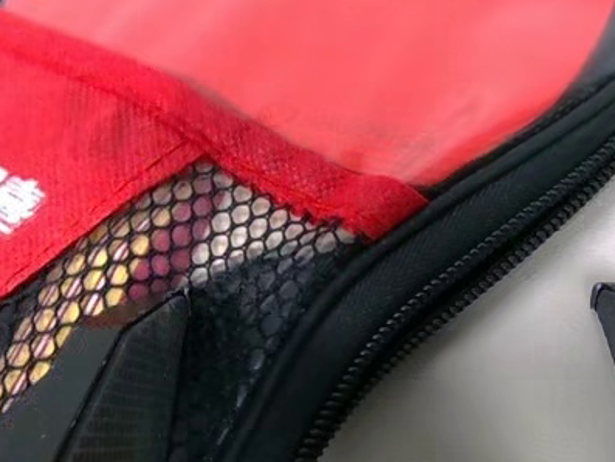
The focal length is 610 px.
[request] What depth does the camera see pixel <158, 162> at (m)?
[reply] 0.116m
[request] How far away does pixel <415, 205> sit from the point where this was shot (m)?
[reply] 0.095m
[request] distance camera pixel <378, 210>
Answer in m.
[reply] 0.095m
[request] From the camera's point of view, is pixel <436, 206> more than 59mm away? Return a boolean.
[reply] true
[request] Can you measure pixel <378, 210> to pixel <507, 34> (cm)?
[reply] 4.6cm
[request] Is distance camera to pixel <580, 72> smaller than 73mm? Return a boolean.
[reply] false
